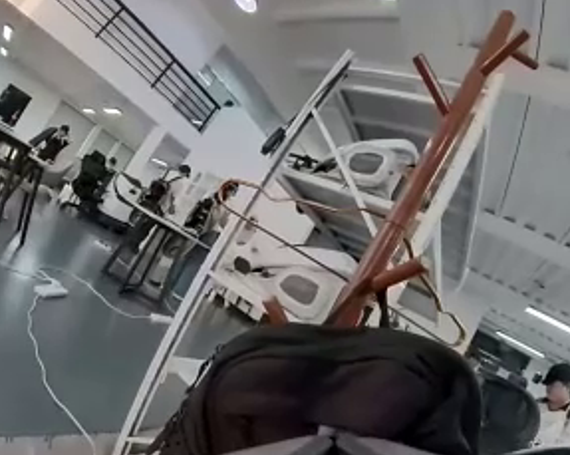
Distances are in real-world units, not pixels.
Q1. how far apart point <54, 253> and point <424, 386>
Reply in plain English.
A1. The Euclidean distance from point <54, 253> to point <424, 386> measures 10.2 feet.

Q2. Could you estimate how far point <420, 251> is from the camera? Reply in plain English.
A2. Point <420, 251> lies at roughly 2.3 feet from the camera.

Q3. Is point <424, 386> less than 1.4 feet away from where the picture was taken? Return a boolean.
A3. True

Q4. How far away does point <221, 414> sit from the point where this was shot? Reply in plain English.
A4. Looking through the camera, point <221, 414> is about 0.8 feet away.

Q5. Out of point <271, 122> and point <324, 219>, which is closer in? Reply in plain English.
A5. Between point <271, 122> and point <324, 219>, the one that comes first in depth is point <324, 219>.

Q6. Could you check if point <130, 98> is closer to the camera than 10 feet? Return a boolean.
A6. False

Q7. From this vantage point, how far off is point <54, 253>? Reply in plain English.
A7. The range from the camera to point <54, 253> is 7.9 feet.

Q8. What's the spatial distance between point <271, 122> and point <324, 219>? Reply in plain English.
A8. A straight line from point <271, 122> to point <324, 219> would be 18.8 feet long.

